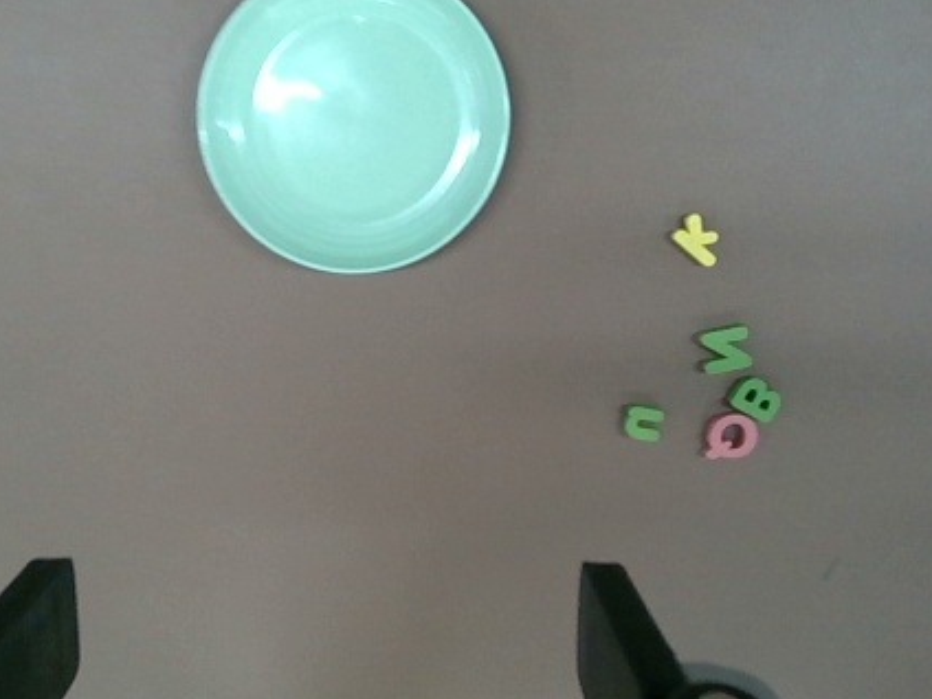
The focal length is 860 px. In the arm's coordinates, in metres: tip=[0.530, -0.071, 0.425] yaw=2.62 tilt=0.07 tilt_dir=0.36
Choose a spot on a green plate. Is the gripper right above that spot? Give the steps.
Green plate: at (352, 91)
Where the gripper would land: (392, 292)
Error right in the picture ~ -0.023 m
Error up in the picture ~ 0.137 m
Picture right, in the arm's axes = (cos(yaw), sin(yaw)) = (cos(2.62), sin(2.62)) = (-0.867, 0.498)
Picture up, in the arm's axes = (-sin(yaw), cos(yaw)) = (-0.498, -0.867)
Move = error right * picture right + error up * picture up = -0.023 * (-0.867, 0.498) + 0.137 * (-0.498, -0.867) = (-0.048, -0.130) m
Goal = tip + move = (0.530, -0.071) + (-0.048, -0.130) = (0.482, -0.201) m
Distance to move = sqrt((-0.048)**2 + (-0.130)**2) = 0.139 m
Lined up (within 0.02 m)? 0.139 >= 0.02, so no
